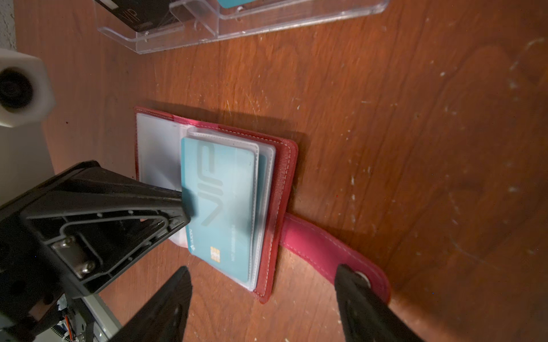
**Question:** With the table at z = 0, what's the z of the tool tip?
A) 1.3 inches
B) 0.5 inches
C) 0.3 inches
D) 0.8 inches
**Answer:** A) 1.3 inches

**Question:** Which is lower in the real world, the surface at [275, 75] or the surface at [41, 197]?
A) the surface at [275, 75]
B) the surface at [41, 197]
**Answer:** A) the surface at [275, 75]

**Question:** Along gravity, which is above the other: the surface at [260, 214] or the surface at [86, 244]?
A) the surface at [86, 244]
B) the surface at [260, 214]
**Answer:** A) the surface at [86, 244]

